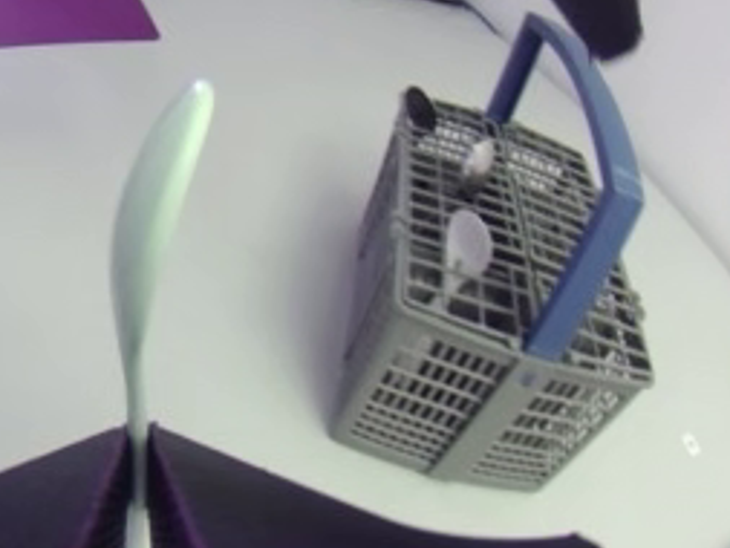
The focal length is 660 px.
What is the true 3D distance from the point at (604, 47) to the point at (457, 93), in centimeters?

I get 66.6 centimeters.

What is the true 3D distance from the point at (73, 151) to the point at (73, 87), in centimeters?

I get 10.9 centimeters.

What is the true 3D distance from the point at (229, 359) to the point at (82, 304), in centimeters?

I get 10.0 centimeters.

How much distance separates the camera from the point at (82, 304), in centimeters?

It's about 38.2 centimeters away.

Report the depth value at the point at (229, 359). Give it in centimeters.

39.1 centimeters or so.

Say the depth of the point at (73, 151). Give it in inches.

Looks like 19.2 inches.

